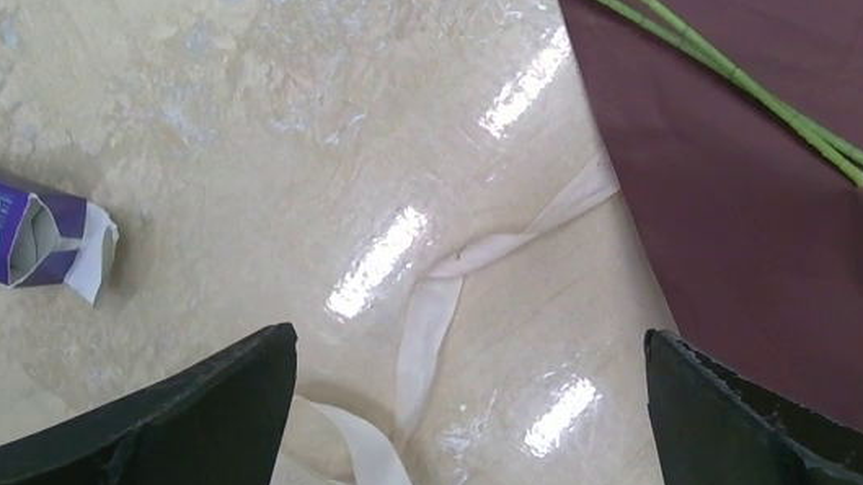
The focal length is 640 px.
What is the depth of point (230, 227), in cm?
33.3
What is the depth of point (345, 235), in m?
0.331
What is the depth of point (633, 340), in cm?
33.0
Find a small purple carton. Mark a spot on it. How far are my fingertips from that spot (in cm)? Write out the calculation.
Where the fingertips would meet: at (468, 342), depth ≈ 14.8 cm
Small purple carton: at (38, 235), depth ≈ 30.0 cm
Forward = object depth − fingertip depth = 30.0 − 14.8 = 15.2 cm
Right of the fingertips ≈ -21.4 cm
Down from the fingertips ≈ -2.5 cm
Total distance = √(forward² + right² + down²) = √(15.2² + (-21.4)² + (-2.5)²) = 26.4 cm
